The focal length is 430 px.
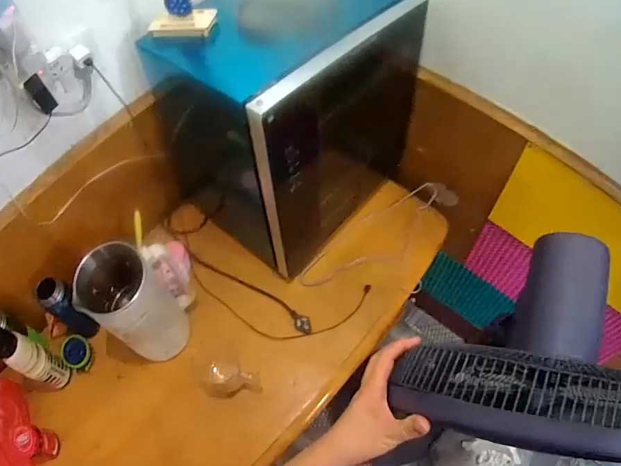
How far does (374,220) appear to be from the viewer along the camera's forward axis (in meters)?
0.963

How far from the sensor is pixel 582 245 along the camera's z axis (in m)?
0.441

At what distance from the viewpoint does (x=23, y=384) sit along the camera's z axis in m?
0.749

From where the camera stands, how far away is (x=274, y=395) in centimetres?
79.4

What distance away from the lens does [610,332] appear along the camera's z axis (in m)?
0.812

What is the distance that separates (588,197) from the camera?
744mm

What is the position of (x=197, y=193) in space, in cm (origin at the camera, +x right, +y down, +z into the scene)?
(-27.0, -9.4, 100.0)

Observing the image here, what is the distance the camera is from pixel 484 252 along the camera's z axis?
1031 millimetres

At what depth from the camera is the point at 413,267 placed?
914 millimetres

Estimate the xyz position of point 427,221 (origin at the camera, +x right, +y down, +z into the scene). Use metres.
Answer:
(0.271, -0.026, 0.966)

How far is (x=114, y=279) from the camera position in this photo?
0.707 m

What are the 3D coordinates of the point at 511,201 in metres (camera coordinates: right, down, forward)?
(0.431, -0.066, 0.846)
